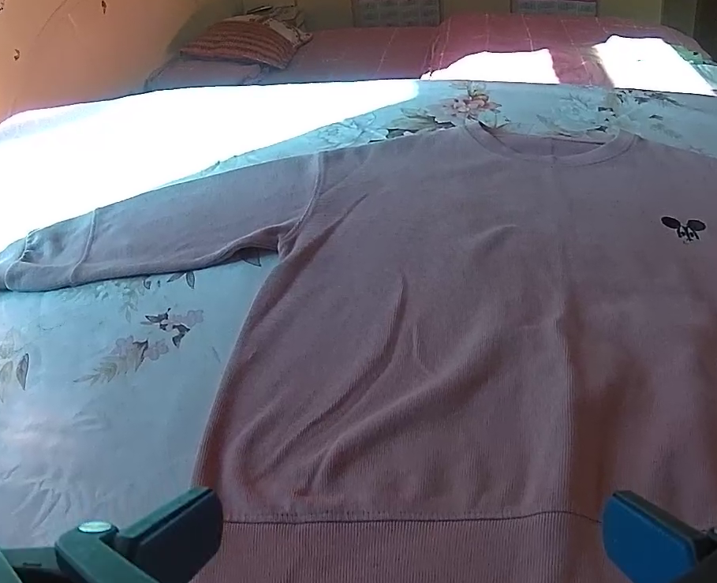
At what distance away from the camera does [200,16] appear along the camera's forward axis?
2243 mm

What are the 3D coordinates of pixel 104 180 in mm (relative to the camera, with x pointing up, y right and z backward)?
(153, -339, -724)

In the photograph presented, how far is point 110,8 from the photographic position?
160.8 cm

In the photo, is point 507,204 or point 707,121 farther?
point 707,121

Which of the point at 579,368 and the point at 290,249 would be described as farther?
the point at 290,249

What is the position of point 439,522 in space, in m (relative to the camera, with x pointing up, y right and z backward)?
(-0.129, 0.044, -0.309)

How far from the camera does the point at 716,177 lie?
1.824 ft

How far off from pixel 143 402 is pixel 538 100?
2.041 feet

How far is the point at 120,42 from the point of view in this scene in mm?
1690

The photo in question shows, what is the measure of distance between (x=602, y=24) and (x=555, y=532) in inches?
87.01

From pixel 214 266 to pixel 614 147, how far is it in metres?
0.453

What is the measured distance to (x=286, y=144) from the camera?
0.722m

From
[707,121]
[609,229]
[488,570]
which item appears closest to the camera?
[488,570]

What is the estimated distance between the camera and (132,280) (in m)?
0.546

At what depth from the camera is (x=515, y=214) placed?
538mm

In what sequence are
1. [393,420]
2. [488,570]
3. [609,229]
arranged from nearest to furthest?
1. [488,570]
2. [393,420]
3. [609,229]

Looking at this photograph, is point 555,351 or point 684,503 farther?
point 555,351

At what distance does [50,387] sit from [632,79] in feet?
5.107

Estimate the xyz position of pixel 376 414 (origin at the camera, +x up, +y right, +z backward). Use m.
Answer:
(-0.080, 0.011, -0.376)

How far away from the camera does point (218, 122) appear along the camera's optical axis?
806 mm

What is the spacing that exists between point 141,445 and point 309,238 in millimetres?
248

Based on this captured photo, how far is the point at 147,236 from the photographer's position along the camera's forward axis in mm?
601

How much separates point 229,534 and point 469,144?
0.496m
